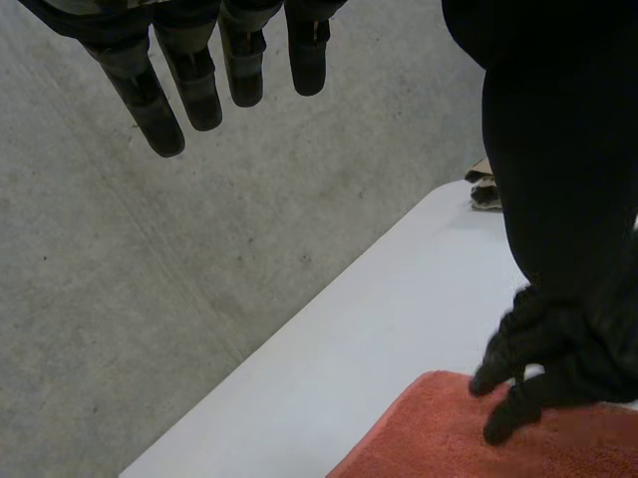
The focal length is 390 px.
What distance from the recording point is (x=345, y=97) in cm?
86.0

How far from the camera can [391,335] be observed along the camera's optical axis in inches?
20.47

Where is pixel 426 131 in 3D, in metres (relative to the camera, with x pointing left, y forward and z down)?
(-0.272, 1.003, -0.284)

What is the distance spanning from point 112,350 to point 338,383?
13.54 inches

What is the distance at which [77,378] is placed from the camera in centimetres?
55.0

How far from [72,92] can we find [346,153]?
0.51 m

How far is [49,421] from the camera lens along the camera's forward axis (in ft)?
1.73

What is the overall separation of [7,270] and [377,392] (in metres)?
0.50

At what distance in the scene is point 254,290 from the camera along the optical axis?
0.71m

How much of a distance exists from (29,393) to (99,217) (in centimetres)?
25.4

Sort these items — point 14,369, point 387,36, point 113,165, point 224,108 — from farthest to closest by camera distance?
point 387,36, point 224,108, point 113,165, point 14,369

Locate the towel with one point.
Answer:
(449, 438)

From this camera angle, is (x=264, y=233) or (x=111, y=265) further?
(x=264, y=233)

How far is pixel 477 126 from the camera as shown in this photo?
112.8 cm

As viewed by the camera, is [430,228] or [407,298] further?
[430,228]

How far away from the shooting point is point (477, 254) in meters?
0.59

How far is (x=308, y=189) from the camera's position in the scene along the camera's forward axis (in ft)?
2.59

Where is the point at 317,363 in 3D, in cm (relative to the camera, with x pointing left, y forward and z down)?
(0.4, 55.2, 17.2)
